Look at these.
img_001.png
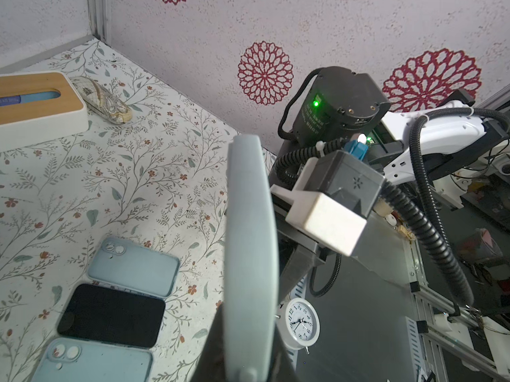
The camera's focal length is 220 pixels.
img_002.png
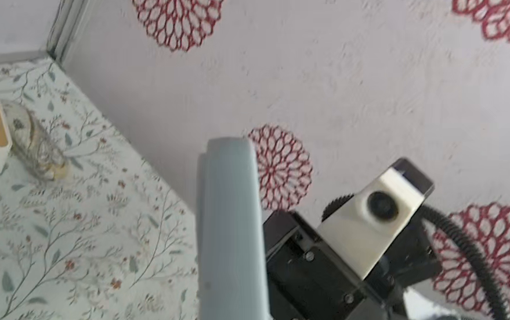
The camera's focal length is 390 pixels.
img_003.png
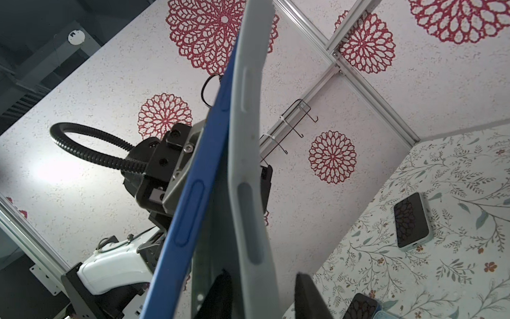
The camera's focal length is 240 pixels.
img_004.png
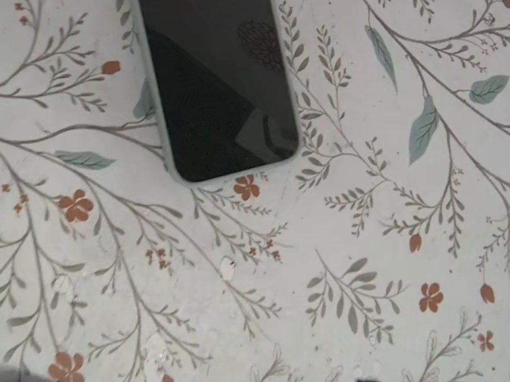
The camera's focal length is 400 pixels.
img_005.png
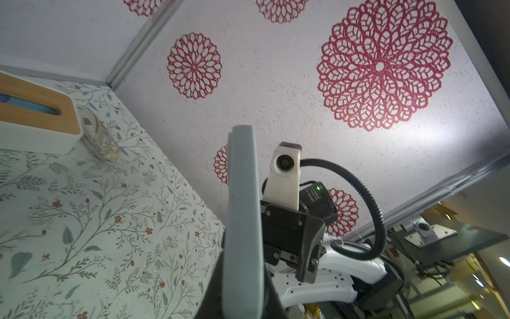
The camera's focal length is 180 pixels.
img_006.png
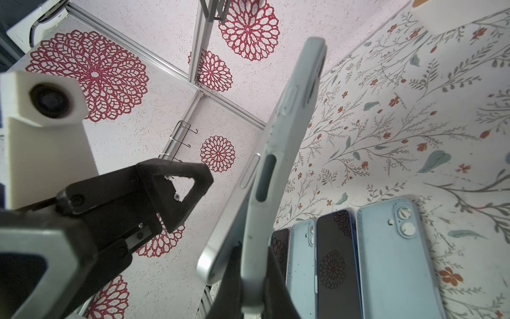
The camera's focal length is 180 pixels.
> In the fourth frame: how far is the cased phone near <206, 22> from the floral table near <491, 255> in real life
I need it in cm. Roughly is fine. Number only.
22
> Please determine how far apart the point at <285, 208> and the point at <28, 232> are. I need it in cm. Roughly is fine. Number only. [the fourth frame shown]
14
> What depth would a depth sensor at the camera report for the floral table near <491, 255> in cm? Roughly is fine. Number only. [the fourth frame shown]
28
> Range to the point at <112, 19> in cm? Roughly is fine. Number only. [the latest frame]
73
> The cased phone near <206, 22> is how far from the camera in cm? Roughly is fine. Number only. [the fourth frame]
20
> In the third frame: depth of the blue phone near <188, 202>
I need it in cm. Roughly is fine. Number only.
8
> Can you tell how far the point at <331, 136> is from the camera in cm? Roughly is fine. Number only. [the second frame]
76
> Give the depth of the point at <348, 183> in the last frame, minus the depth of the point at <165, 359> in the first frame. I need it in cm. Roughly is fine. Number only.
-6
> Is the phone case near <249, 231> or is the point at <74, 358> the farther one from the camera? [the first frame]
point at <74, 358>
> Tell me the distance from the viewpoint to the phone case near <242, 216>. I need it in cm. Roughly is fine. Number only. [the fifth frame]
7
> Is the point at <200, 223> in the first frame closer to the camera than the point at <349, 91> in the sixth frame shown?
no
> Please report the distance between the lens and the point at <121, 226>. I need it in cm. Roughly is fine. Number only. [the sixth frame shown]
15
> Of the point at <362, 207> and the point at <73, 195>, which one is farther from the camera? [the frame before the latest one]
point at <362, 207>
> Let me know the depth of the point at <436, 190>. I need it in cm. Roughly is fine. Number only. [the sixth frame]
20
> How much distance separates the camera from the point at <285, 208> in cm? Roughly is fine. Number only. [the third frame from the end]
23
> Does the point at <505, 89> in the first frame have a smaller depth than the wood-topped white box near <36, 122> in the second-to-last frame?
no
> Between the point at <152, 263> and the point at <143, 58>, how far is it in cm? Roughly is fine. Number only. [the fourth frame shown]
10
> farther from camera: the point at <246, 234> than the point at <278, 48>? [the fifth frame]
no
